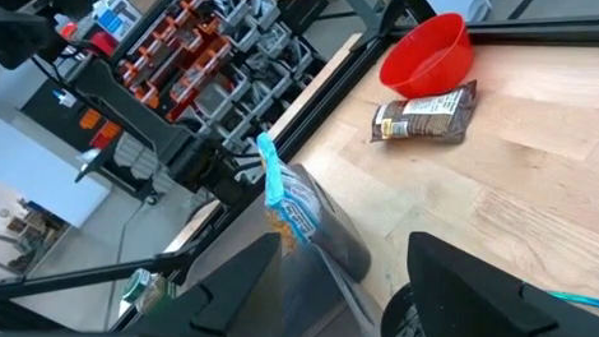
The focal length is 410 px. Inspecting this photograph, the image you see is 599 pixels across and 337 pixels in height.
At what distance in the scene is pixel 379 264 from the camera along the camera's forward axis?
1.284 ft

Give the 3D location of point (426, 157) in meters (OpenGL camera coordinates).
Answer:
(0.136, 0.011, -0.441)

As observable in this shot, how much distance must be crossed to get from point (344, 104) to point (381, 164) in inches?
8.25

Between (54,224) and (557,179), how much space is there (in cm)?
540.9

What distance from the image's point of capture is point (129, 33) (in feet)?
6.66

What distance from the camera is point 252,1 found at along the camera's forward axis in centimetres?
212.3

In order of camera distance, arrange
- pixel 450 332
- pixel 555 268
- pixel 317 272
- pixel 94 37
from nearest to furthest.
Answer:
1. pixel 450 332
2. pixel 555 268
3. pixel 317 272
4. pixel 94 37

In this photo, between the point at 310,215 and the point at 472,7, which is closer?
the point at 310,215

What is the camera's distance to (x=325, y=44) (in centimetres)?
386.2

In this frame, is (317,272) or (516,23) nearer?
(317,272)

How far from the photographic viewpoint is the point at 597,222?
0.27 m

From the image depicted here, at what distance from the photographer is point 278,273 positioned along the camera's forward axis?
92 millimetres

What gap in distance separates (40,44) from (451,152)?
402mm

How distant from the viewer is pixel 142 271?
54.0 cm

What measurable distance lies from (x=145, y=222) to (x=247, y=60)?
260.9 centimetres

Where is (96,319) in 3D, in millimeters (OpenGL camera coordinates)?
(-1713, -1273, -3434)

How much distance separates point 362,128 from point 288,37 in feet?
5.82

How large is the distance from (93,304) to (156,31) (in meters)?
2.78

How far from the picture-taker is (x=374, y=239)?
1.378ft

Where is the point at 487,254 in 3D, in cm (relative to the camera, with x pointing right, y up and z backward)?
(14.5, -6.7, -31.4)

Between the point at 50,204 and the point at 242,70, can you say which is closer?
the point at 242,70

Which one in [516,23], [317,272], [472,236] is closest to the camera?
[472,236]

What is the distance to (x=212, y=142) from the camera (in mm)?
668
